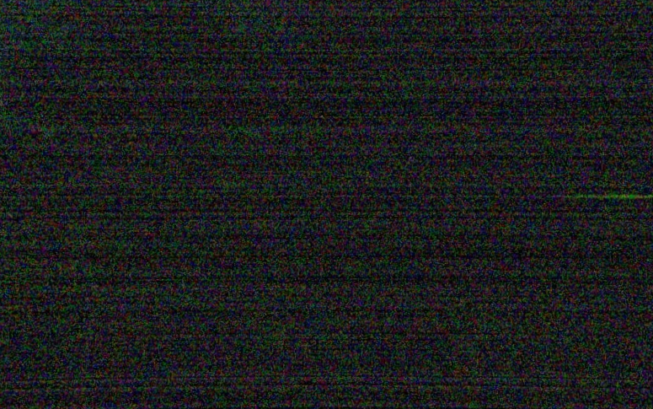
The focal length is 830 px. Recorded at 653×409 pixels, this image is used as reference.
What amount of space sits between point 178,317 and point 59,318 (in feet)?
4.00

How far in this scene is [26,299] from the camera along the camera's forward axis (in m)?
10.2

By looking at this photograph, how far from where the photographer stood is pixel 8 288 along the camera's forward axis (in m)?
10.2

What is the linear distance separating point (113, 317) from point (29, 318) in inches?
44.5

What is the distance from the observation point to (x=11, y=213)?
1867 cm

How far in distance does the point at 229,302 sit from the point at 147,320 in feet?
6.11

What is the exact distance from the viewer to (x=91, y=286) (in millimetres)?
7833

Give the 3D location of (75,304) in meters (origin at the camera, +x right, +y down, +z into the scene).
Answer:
(-2.92, 1.11, 9.73)

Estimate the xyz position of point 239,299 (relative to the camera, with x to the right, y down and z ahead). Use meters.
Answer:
(-0.72, 0.74, 6.86)

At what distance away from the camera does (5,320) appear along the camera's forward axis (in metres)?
8.62

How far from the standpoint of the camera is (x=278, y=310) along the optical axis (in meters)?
6.62

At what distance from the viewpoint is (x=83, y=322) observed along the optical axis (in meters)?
8.51

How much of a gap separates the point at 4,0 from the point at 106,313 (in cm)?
1537

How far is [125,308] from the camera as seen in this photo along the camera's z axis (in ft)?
26.5

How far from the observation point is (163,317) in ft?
27.3

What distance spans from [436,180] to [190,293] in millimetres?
36192

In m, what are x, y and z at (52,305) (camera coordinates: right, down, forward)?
(-3.11, 1.09, 9.50)
